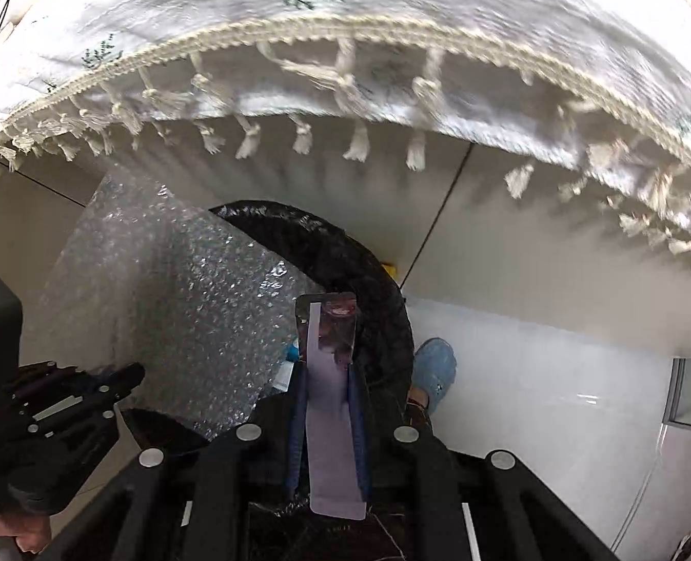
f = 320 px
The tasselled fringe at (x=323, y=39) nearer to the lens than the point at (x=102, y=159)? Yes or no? yes
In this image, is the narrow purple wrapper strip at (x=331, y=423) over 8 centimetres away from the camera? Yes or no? yes
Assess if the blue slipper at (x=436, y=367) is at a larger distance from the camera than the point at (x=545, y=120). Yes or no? yes
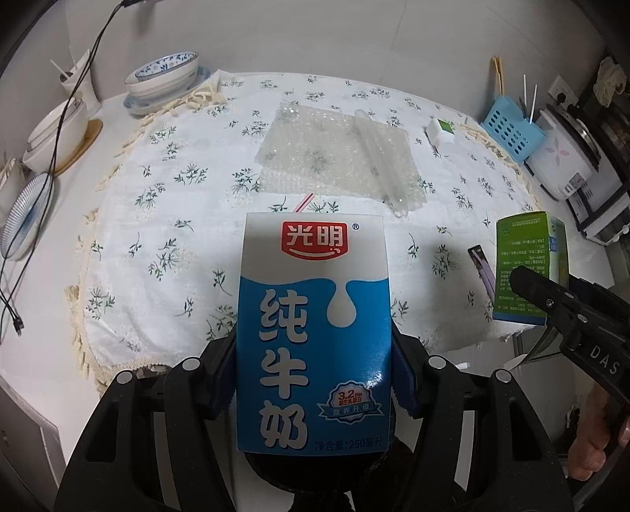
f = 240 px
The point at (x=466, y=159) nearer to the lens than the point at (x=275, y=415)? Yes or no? no
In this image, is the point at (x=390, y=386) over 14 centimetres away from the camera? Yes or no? no
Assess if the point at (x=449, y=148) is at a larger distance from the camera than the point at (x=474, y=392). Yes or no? yes
